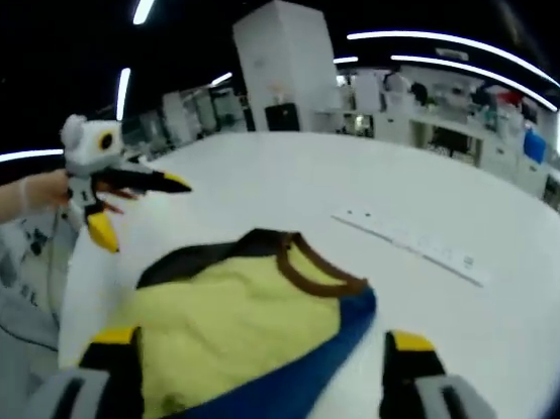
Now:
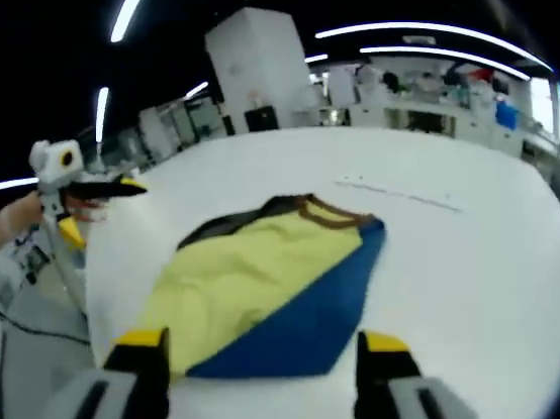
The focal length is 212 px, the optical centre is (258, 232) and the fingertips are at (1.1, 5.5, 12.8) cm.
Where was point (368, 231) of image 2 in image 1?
[354, 310]
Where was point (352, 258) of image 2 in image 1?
[320, 351]
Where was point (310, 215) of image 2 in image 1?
[289, 267]
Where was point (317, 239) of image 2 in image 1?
[289, 307]
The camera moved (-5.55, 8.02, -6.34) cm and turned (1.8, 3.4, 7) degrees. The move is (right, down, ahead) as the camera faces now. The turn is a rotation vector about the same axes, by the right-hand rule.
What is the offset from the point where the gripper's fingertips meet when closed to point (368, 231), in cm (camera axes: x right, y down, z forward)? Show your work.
Match in image 1: (354, 310)
Lens distortion: too large to triangulate
Depth by eye ≈ 26.6 cm
Right of the camera ≈ 15.1 cm
Down from the camera ≈ -0.2 cm
Offset = (right, down, depth) - fingertips = (15.1, -0.2, 26.6) - (1.1, 5.5, 12.8) = (14.0, -5.7, 13.8) cm
Between the fingers? no
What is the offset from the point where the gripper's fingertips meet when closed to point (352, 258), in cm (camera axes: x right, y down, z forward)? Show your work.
Match in image 1: (320, 351)
Lens distortion: too large to triangulate
Depth by eye ≈ 21.6 cm
Right of the camera ≈ 10.2 cm
Down from the camera ≈ 2.9 cm
Offset = (right, down, depth) - fingertips = (10.2, 2.9, 21.6) - (1.1, 5.5, 12.8) = (9.1, -2.6, 8.8) cm
Between the fingers? no
